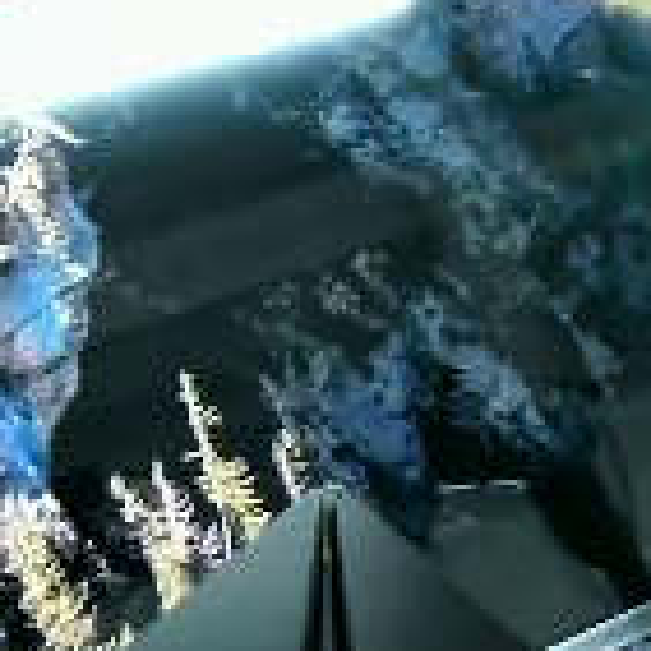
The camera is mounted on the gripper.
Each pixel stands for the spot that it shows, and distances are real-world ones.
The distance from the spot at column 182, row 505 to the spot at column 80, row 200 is 12.7 cm.
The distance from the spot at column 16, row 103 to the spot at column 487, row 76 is 20.6 cm.
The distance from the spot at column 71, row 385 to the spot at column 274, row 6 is 18.6 cm.
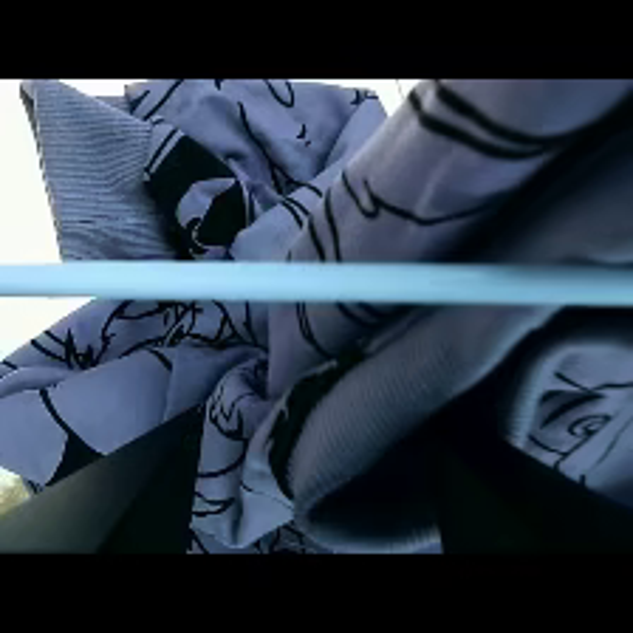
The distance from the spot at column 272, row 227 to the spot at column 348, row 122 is 7.6 cm.
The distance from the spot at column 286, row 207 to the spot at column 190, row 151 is 4.5 cm.
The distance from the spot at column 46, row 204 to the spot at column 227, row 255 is 8.1 cm.
